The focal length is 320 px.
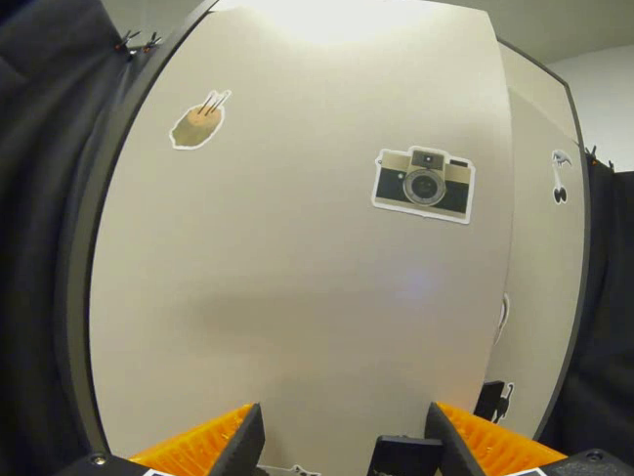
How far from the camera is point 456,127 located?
152 mm

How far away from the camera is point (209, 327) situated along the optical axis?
5.31 inches

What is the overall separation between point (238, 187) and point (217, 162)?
0.02 m

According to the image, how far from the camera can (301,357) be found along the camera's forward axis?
131 millimetres

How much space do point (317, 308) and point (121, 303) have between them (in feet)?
0.34

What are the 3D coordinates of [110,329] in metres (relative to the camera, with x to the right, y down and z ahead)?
(-0.113, 0.051, 0.136)

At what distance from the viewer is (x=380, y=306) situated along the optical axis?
135 mm

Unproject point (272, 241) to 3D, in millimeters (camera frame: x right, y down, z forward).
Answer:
(-21, 2, 141)

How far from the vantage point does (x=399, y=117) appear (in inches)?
6.03

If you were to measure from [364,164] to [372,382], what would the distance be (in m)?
0.12

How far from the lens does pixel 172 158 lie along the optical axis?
15.1 cm

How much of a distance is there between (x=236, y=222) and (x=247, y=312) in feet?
0.16

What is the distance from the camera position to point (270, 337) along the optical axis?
133 millimetres

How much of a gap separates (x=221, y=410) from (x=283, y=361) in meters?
0.05

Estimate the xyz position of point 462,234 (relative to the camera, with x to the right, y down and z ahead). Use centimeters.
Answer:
(7.0, -0.4, 14.0)

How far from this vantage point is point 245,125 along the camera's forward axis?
153 mm

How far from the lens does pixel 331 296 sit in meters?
0.14

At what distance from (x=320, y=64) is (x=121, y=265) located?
16.8cm
